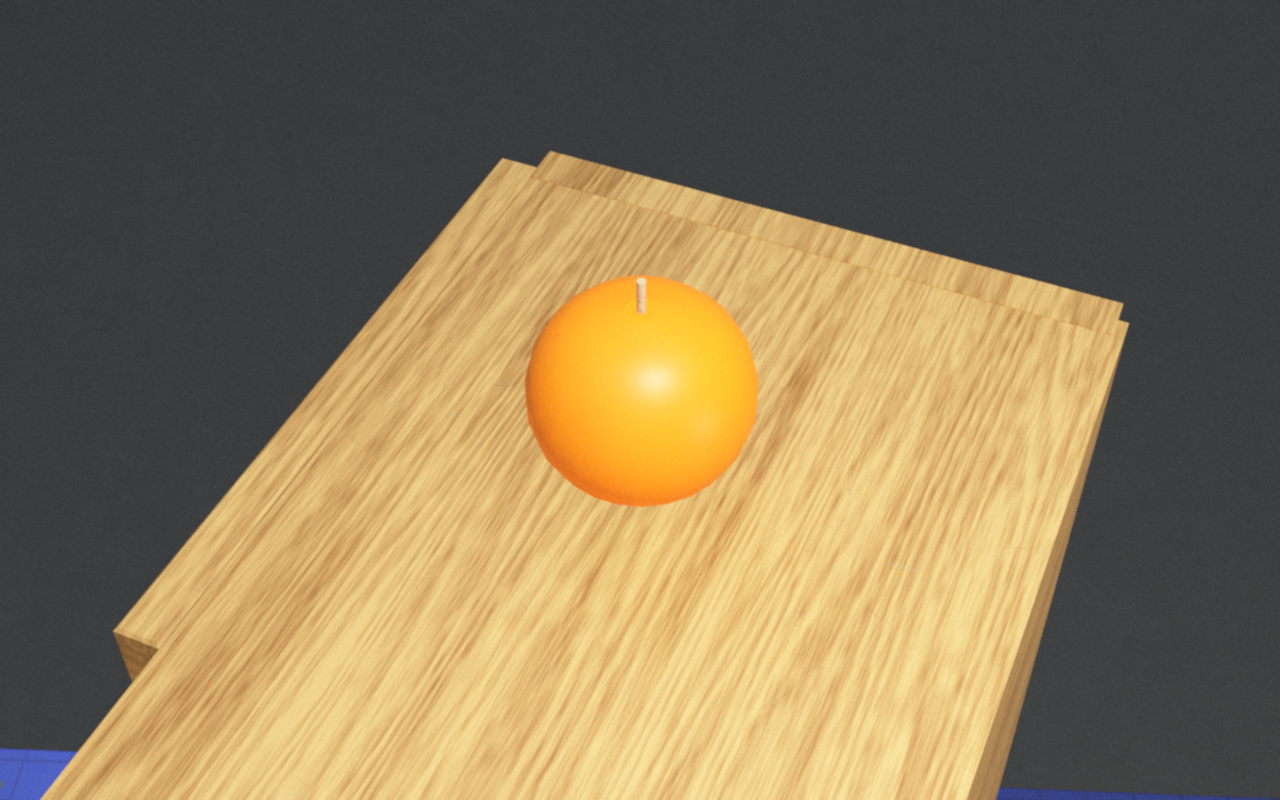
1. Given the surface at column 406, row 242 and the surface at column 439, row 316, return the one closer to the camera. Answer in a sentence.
That would be the surface at column 439, row 316.
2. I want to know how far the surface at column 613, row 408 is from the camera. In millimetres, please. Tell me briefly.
Around 420 millimetres.
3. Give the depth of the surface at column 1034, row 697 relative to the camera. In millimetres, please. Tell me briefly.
Somewhere near 1839 millimetres.
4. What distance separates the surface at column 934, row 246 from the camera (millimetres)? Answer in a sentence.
The depth is 2391 millimetres.
